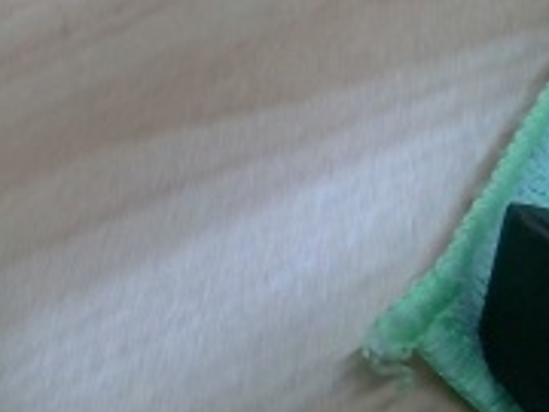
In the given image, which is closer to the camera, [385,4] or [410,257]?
[410,257]

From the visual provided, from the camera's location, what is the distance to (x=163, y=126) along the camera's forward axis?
115 millimetres

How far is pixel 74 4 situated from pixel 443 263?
8.1cm

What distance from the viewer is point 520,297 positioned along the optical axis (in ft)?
0.293

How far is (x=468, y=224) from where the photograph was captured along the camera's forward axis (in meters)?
0.113

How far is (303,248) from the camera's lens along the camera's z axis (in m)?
0.109

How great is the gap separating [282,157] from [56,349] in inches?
1.94

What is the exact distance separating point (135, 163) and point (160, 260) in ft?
0.060

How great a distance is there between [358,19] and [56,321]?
3.08 inches

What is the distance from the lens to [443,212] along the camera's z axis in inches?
4.53

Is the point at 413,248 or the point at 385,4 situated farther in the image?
the point at 385,4

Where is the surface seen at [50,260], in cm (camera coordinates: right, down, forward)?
(-3.6, 0.9, 10.1)

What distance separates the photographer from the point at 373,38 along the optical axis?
0.129 m

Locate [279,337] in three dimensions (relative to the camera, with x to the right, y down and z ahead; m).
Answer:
(0.000, 0.020, 0.102)

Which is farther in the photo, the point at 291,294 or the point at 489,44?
the point at 489,44

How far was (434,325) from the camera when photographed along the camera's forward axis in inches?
4.19

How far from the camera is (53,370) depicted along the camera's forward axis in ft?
0.309

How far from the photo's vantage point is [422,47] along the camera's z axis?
12.9cm

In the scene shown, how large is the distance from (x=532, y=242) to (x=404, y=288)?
0.081 ft

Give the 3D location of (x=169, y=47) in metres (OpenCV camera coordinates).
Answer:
(-0.020, -0.029, 0.122)
